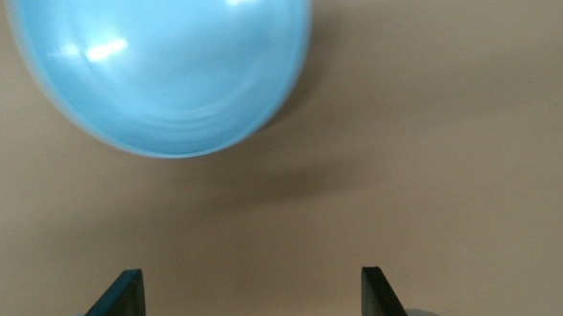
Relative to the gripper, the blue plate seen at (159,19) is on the left.
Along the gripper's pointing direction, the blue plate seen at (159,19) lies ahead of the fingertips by 112 mm.
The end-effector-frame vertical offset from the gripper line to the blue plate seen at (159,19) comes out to 131 mm up.
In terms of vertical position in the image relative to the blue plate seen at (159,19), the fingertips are further down.
